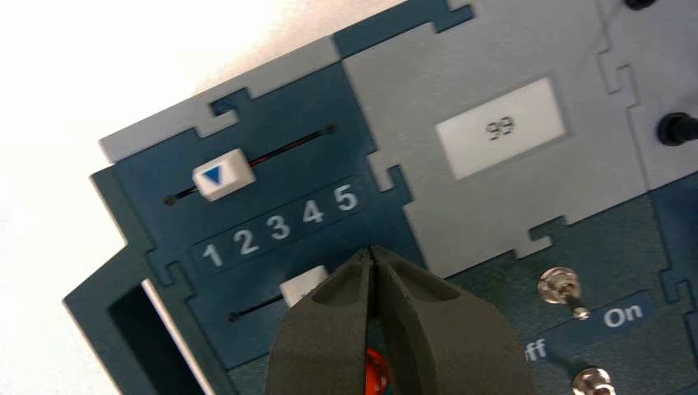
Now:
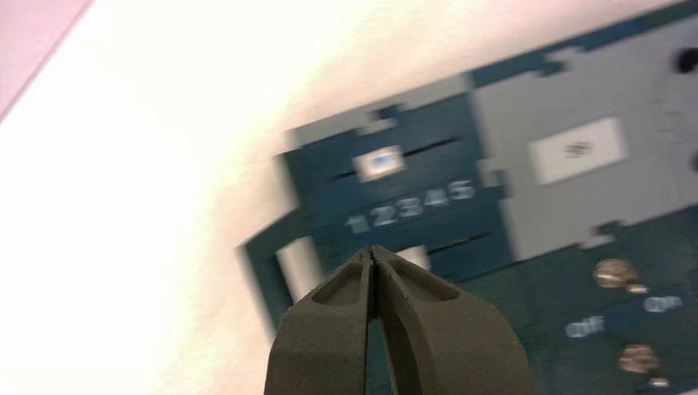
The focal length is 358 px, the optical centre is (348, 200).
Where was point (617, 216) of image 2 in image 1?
[561, 212]
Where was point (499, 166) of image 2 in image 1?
[393, 161]
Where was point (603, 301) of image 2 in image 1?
[549, 321]
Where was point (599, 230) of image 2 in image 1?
[539, 232]
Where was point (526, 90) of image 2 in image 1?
[421, 51]
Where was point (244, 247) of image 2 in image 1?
[65, 300]
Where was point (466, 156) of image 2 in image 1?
[346, 152]
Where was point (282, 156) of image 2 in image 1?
[92, 179]
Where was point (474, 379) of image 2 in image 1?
on the gripper
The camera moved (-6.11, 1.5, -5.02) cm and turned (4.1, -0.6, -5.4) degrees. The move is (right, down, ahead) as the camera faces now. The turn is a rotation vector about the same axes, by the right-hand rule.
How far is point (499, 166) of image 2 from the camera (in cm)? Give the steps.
Same point in image 1: (393, 161)
Lens distortion: small
With the camera's turn undone = (393, 161) rotated by (-4.1, 0.6, 5.4) degrees = (399, 191)
Parallax in x = 399 − 499 = -100 px
Pixels from centre = 399 − 348 = 51 px
Depth = (focal length × move right − pixels from centre × move ahead) / parallax = (358 × (-6.11) − 51 × (-5.02)) / (-100) = (-2187.38 − (-256.02)) / (-100) = -1931.36 / (-100) = 19.3 cm
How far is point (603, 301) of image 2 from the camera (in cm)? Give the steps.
Same point in image 1: (549, 321)
Lens distortion: small
With the camera's turn undone = (549, 321) rotated by (-4.1, 0.6, 5.4) degrees = (546, 371)
Parallax in y = 371 − 301 = 70 px
Pixels from centre = 371 − 200 = 171 px
Depth = (focal length × move down − pixels from centre × move ahead) / parallax = (358 × 1.5 − 171 × (-5.02)) / 70 = (537 − (-858.42)) / 70 = 1395.42 / 70 = 19.9 cm
